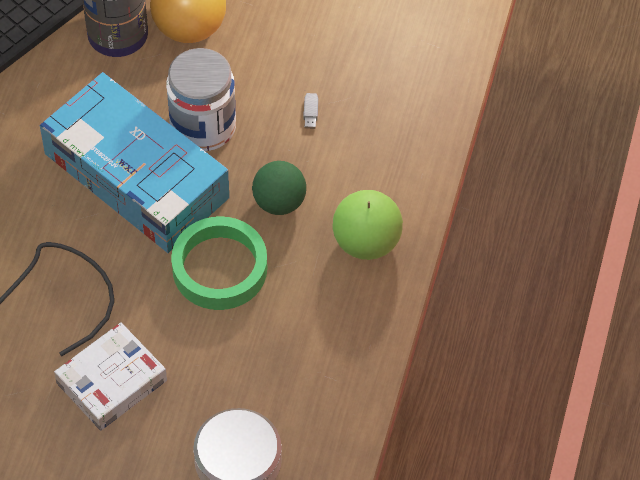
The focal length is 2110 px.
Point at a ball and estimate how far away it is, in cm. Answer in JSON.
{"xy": [279, 187], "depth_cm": 217.4}
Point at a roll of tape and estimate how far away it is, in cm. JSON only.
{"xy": [219, 231], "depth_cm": 219.3}
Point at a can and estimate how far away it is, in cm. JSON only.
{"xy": [237, 447], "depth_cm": 203.9}
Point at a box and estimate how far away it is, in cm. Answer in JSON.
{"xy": [110, 376], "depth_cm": 208.7}
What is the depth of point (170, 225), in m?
2.155
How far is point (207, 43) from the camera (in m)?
2.335
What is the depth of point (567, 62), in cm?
311.4
